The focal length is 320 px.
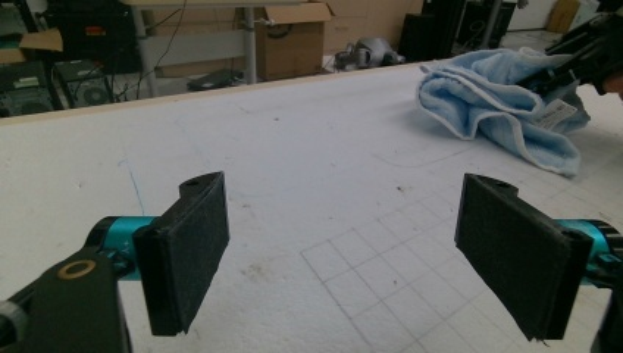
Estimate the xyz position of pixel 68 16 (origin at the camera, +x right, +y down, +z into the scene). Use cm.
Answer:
(-140.2, -91.9, 182.3)

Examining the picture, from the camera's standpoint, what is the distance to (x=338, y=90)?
1.396 ft

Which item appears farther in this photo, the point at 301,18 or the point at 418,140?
the point at 301,18

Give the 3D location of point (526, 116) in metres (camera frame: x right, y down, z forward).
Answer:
(0.201, -0.056, 0.295)

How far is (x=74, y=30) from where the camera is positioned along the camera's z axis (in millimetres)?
1854

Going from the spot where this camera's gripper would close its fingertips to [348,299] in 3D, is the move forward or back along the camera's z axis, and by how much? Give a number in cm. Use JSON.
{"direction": "forward", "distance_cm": 4.8}

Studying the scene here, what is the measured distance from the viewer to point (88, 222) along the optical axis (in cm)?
19.5

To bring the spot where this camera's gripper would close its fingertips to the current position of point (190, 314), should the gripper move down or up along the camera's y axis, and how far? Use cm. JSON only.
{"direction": "down", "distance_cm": 2.4}

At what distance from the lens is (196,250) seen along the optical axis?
3.05 inches

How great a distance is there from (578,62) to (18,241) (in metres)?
0.458

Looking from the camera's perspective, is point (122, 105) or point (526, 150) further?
point (122, 105)

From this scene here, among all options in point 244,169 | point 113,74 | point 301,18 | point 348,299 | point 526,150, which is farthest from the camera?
point 301,18

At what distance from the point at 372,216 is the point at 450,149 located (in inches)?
5.39

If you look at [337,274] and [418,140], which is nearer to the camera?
[337,274]

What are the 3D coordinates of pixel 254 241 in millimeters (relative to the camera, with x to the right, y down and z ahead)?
(-34, 39, 190)

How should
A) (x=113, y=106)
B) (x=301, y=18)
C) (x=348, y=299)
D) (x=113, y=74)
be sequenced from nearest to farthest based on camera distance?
(x=348, y=299) → (x=113, y=106) → (x=113, y=74) → (x=301, y=18)

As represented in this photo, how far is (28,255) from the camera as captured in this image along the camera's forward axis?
0.172m

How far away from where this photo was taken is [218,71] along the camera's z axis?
2286mm

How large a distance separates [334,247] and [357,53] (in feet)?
8.094

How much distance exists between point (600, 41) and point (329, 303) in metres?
0.343

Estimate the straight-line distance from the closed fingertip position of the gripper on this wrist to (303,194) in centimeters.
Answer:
11.8

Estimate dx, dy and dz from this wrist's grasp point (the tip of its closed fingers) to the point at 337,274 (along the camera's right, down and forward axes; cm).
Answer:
(0.4, 4.6, 6.0)

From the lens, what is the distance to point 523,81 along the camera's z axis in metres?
0.319

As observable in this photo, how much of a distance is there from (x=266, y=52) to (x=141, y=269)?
93.99 inches

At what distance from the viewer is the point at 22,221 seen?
0.632 ft

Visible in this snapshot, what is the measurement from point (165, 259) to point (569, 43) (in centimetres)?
40.9

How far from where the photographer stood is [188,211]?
2.92 inches
